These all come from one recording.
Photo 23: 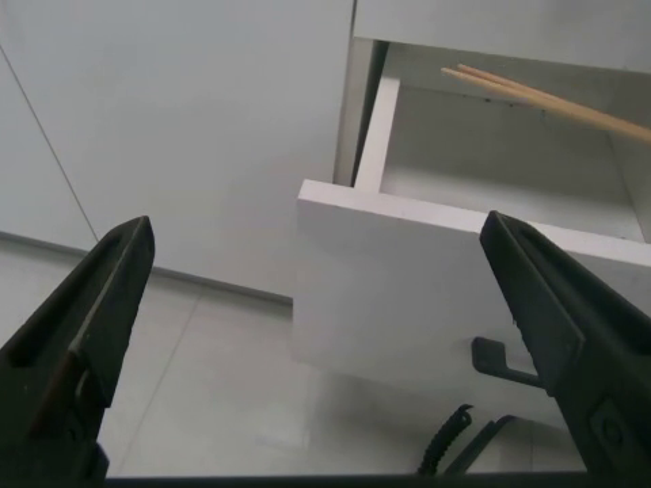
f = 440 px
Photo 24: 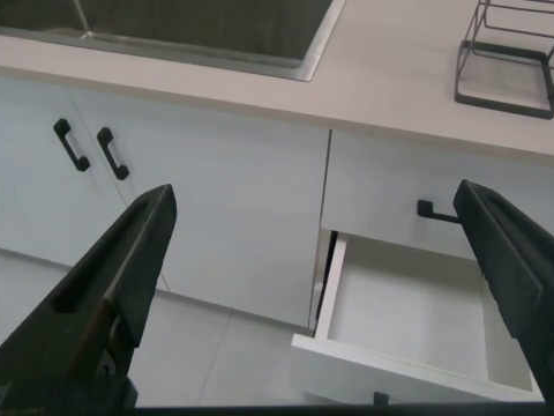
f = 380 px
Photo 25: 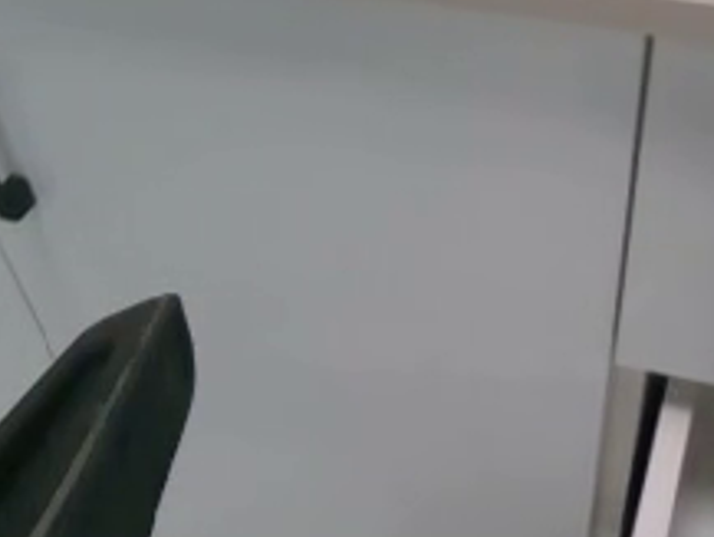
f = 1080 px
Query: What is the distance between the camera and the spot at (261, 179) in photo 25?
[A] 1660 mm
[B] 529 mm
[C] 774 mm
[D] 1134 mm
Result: [B] 529 mm
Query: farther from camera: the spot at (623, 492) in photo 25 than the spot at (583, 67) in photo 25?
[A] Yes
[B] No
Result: [A] Yes
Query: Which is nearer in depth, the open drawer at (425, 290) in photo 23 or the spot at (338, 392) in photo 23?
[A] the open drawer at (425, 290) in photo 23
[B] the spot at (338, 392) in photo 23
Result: [A] the open drawer at (425, 290) in photo 23
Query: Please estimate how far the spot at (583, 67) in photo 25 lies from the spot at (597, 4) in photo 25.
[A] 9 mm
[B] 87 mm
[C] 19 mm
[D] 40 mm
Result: [D] 40 mm
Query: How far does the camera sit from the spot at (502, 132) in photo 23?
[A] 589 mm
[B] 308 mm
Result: [A] 589 mm
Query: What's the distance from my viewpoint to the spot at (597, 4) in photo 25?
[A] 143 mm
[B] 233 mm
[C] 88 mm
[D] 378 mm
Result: [D] 378 mm
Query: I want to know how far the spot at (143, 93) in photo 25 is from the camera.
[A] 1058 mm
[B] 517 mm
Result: [B] 517 mm
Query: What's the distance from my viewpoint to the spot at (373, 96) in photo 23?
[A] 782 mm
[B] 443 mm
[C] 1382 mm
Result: [B] 443 mm
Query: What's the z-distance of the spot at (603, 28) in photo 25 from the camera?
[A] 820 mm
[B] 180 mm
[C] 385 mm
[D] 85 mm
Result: [C] 385 mm
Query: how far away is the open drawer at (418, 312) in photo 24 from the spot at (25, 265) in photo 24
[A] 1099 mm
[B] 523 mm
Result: [A] 1099 mm
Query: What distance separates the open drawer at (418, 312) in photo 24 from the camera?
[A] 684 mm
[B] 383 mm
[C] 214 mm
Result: [A] 684 mm
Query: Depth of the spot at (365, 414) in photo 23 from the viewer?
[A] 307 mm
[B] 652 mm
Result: [B] 652 mm
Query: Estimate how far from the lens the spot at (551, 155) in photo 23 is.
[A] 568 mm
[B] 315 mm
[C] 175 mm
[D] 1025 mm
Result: [A] 568 mm
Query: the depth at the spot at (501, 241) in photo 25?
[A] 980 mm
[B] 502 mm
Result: [B] 502 mm
